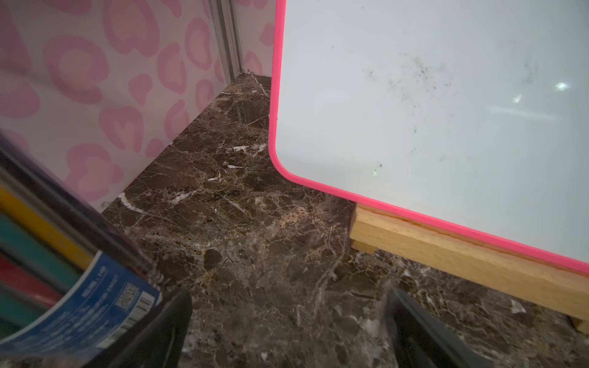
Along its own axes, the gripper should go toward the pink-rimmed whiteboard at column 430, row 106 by 8 cm right and 7 cm up.
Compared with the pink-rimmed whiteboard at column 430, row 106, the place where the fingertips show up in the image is lower.
